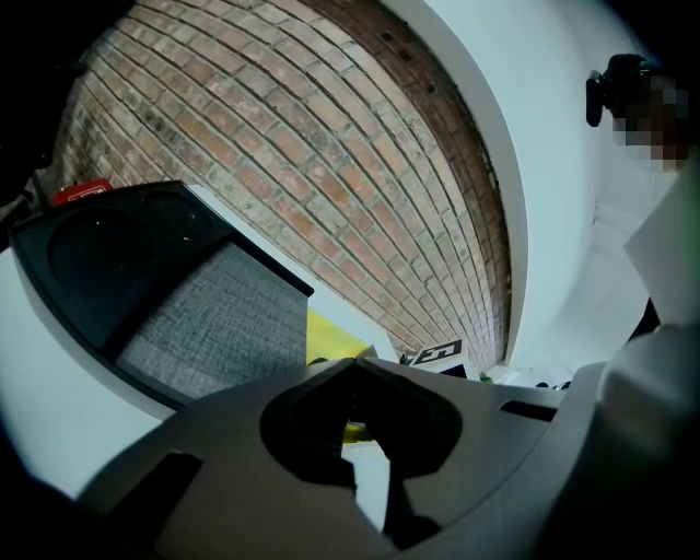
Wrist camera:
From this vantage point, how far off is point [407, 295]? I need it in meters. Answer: 0.602 m
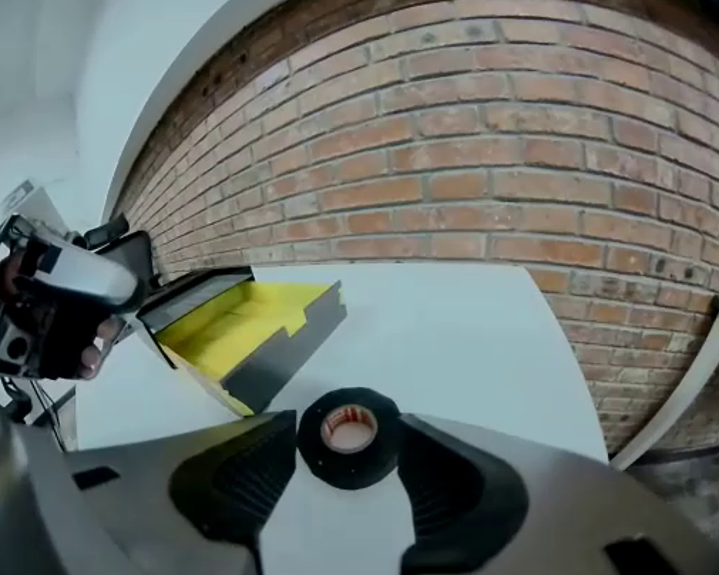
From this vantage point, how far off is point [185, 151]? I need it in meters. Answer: 0.582 m
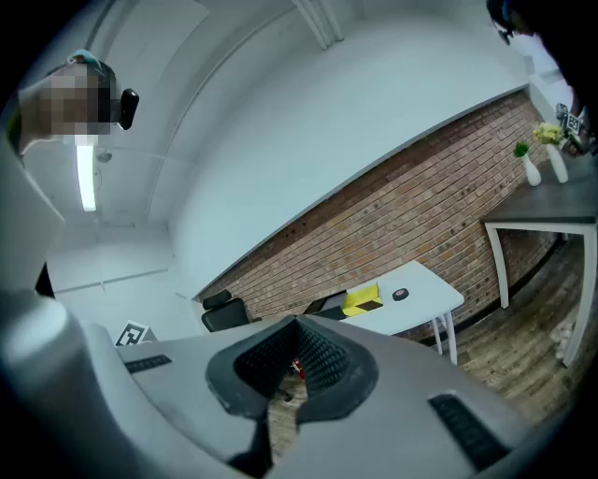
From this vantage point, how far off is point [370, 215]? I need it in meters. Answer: 0.887 m
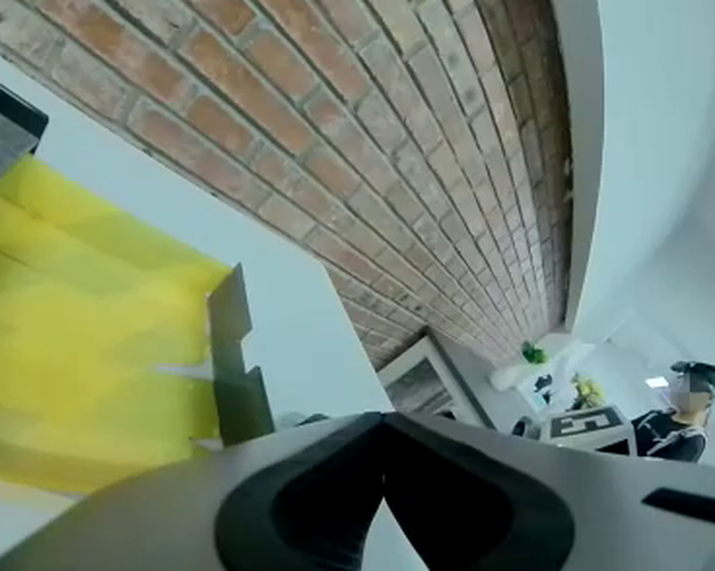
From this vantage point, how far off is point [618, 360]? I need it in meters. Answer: 2.993 m
